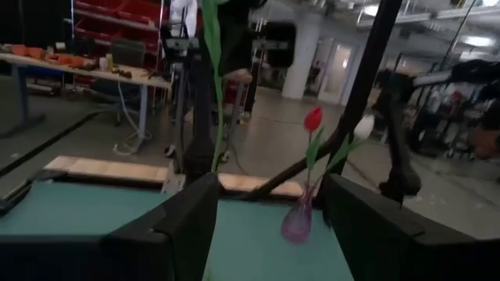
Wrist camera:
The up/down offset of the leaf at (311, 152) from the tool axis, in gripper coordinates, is 14.8 centimeters down.
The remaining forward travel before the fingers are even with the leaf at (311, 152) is 40.4 centimeters.
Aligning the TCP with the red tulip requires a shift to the right.
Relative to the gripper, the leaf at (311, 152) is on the right.
